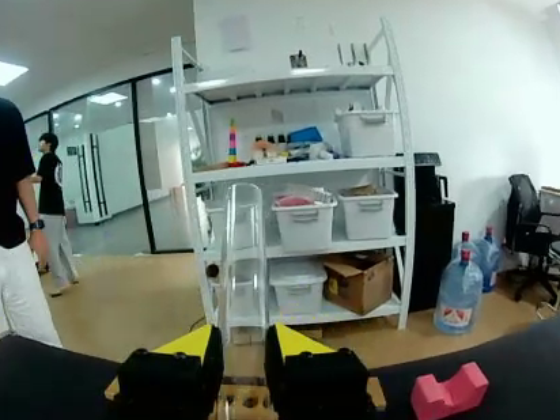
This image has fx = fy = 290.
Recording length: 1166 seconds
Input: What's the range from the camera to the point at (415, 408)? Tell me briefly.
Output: 0.23 m, roughly.
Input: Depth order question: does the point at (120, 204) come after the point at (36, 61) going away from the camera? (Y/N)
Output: Y
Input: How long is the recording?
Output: The recording is 1166 seconds long.
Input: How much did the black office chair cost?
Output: I can't tell what the chair cost from a photo.
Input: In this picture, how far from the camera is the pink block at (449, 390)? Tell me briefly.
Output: It's roughly 0.23 m from the lens.
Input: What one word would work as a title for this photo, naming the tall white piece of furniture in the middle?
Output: Shelves
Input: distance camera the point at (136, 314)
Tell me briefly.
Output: The depth is 1.92 m.
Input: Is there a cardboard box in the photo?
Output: Yes, there is a brown cardboard box on the bottom shelf.
